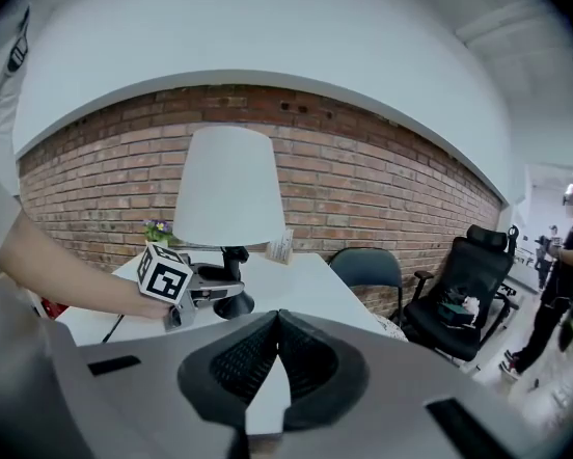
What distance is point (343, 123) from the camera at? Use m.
0.595
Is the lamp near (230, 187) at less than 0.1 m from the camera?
No
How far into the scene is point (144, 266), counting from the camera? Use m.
0.187
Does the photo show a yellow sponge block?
No
